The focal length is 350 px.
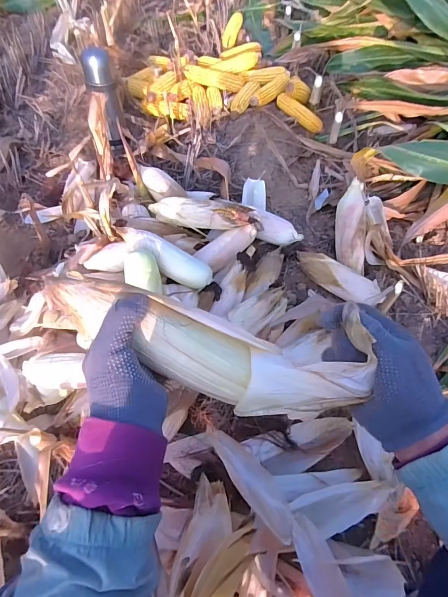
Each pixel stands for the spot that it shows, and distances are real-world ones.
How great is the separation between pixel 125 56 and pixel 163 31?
288mm

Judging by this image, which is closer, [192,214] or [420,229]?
[192,214]

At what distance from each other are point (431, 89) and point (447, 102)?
0.738 ft

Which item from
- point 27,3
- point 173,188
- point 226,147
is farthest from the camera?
point 27,3

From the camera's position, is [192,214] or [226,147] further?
[226,147]

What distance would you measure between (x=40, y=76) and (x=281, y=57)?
100.4 centimetres

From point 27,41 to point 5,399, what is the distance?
1.568 metres

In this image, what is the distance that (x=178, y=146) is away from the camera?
3.803 feet

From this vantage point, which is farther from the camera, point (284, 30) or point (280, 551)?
point (284, 30)

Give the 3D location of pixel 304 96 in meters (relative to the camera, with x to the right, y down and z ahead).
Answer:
(0.298, -0.747, 1.291)

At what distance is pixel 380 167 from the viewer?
110.5 cm

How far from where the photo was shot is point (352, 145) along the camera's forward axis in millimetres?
1159

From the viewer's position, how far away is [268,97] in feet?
4.214

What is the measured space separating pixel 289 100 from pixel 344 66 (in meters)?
0.352

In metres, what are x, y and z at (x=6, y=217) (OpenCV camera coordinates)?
(-0.596, -0.223, 0.957)

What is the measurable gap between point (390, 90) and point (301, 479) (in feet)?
4.018

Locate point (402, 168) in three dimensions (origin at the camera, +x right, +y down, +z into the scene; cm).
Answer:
(51.8, -37.8, 101.3)

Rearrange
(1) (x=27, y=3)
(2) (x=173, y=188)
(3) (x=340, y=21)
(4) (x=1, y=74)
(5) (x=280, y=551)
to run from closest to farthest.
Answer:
(5) (x=280, y=551)
(2) (x=173, y=188)
(4) (x=1, y=74)
(3) (x=340, y=21)
(1) (x=27, y=3)

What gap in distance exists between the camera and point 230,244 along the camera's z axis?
809 mm

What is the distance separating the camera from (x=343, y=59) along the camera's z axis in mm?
1389

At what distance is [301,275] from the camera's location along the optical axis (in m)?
0.866

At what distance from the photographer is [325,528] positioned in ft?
1.843

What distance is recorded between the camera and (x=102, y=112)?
95.0cm
